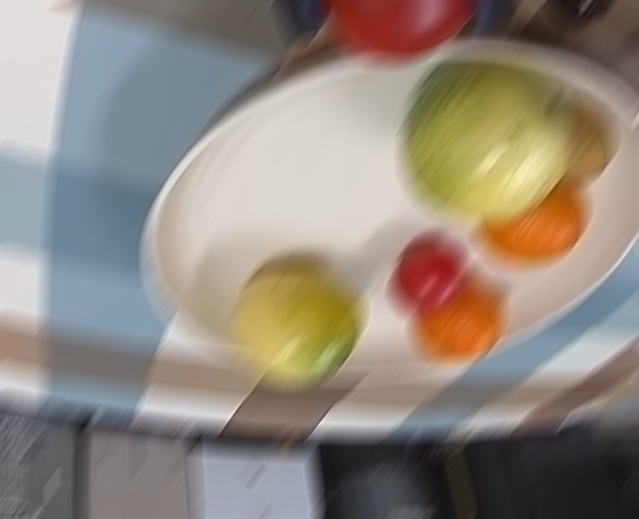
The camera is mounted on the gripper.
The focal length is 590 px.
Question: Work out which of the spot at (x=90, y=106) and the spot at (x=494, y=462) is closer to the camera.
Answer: the spot at (x=90, y=106)

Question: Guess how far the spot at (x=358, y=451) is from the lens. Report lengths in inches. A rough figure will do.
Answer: 80 inches

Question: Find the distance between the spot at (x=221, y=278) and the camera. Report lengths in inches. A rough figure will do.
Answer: 11 inches

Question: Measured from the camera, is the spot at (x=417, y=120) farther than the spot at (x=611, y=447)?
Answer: no

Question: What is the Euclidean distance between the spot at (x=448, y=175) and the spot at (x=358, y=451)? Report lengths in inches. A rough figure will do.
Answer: 79 inches

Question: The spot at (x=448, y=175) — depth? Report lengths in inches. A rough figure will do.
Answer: 7 inches

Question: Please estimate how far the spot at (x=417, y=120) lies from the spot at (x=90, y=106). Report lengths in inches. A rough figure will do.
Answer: 5 inches

